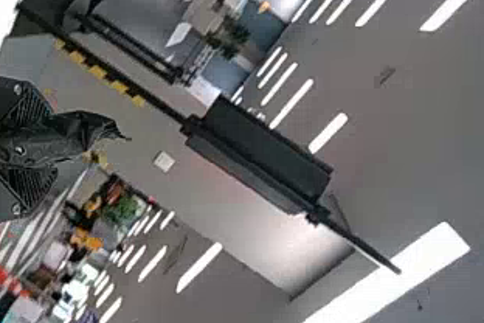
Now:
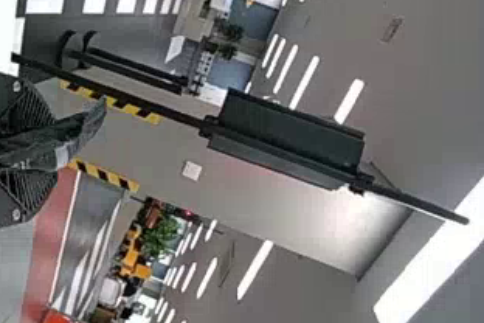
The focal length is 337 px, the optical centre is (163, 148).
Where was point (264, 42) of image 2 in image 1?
[265, 53]
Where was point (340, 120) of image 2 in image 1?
[316, 147]
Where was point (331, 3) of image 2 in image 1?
[338, 33]
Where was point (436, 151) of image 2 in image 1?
[392, 200]
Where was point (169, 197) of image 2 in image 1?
[135, 182]
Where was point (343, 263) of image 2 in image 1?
[280, 281]
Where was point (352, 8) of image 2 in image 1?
[356, 45]
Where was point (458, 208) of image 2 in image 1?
[394, 258]
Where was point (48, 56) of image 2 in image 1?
[51, 12]
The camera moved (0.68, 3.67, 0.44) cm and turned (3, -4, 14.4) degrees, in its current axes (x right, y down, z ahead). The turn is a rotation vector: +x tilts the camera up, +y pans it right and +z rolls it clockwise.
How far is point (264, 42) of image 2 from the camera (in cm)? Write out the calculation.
In image 1: (265, 53)
Lens distortion: small
Without the rotation = (265, 53) rotated by (-3, 4, -14.4) degrees = (264, 45)
Parallax in y = 45 − 42 = 3 px, too small to triangulate
Depth ≈ 1184.0 cm
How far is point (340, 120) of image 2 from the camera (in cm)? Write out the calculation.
In image 1: (316, 147)
Lens distortion: small
Without the rotation = (316, 147) rotated by (-3, 4, -14.4) degrees = (342, 122)
Parallax in x = 342 − 340 = 2 px, too small to triangulate
Depth ≈ 399.6 cm
